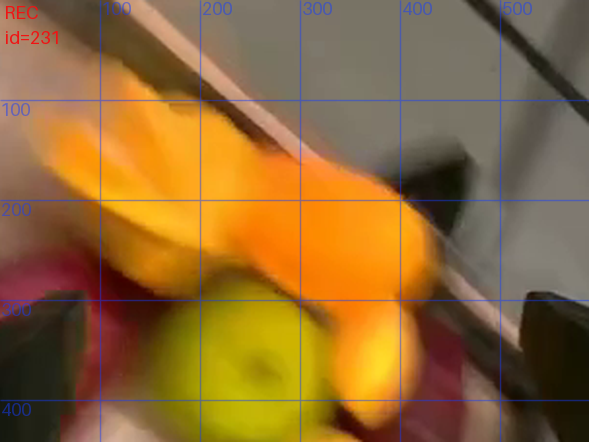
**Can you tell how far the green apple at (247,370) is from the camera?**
239 millimetres.

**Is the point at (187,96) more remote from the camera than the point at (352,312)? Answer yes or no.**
Yes.

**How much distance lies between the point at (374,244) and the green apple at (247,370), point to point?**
67 millimetres.

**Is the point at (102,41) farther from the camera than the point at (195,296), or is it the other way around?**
The point at (102,41).

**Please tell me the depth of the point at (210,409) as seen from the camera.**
233 millimetres.

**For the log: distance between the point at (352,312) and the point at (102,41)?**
182 millimetres.

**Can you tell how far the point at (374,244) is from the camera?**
231 millimetres.

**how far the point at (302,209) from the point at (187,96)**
125 millimetres.

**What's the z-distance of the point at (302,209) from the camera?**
227 millimetres.

